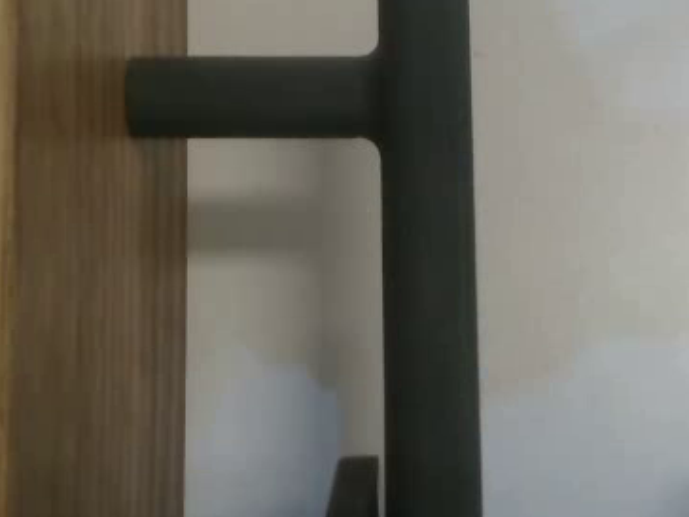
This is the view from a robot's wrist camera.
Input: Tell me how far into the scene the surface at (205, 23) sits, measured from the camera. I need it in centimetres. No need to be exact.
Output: Roughly 26 centimetres.
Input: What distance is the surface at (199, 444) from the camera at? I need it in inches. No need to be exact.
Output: Roughly 10 inches.
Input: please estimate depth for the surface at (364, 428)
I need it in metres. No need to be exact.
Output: Roughly 0.25 metres.
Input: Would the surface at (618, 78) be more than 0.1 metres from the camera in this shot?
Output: Yes.
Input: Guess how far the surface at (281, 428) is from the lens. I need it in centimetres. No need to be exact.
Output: Roughly 25 centimetres.
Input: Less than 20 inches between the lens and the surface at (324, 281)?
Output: Yes.
